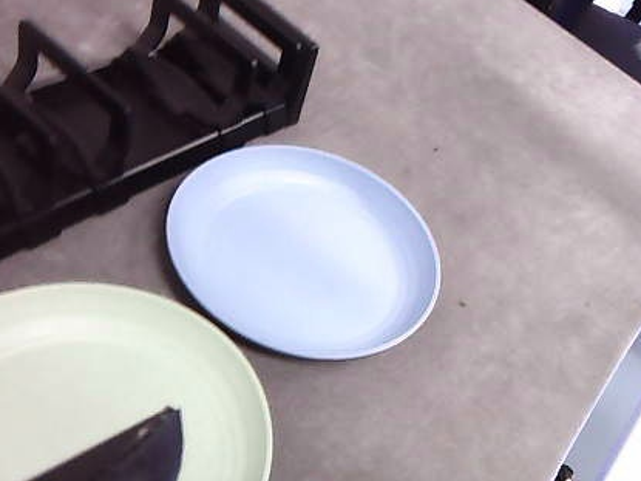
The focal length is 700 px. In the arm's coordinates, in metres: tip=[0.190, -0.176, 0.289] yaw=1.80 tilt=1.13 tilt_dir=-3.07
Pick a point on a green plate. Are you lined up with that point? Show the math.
Green plate: pixel (54, 409)
Spot straight below the gripper: below the picture
Offset right in the picture ≈ -0.124 m
Offset up in the picture ≈ 0.146 m
Picture right, in the arm's axes = (cos(yaw), sin(yaw)) = (cos(1.80), sin(1.80)) = (-0.227, 0.974)
Picture up, in the arm's axes = (-sin(yaw), cos(yaw)) = (-0.974, -0.227)
Move = offset right · picture right + offset up · picture up = -0.124 · (-0.227, 0.974) + 0.146 · (-0.974, -0.227) = (-0.114, -0.154) m
New position = tip + move = (0.190, -0.176) + (-0.114, -0.154) = (0.076, -0.330) m
Length of the move = √((-0.114)² + (-0.154)²) = 0.192 m
Lined up (within 0.02 m)? 0.192 ≥ 0.02, so no
